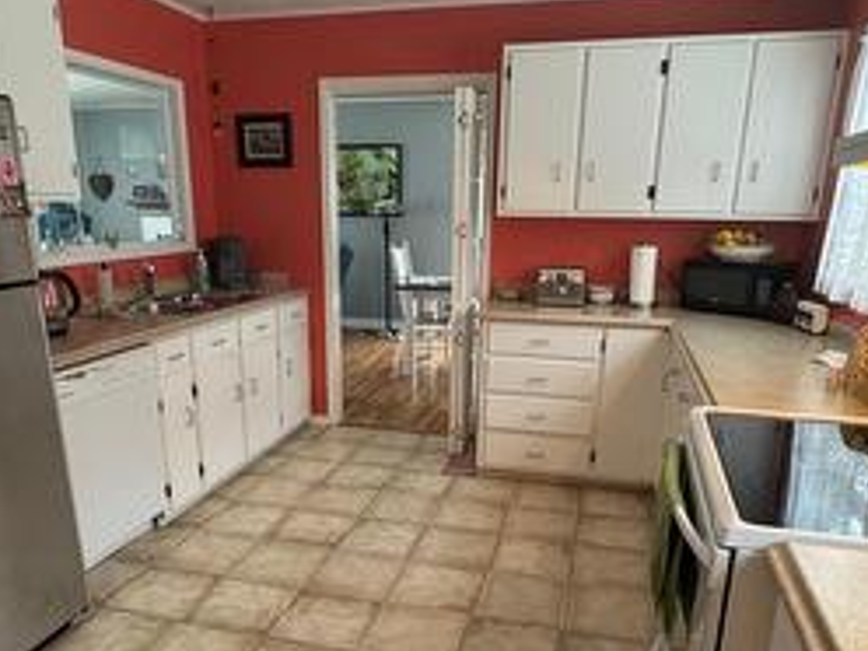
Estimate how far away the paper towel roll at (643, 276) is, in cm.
362.1
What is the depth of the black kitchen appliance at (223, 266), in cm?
415.2
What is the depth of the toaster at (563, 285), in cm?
372.5
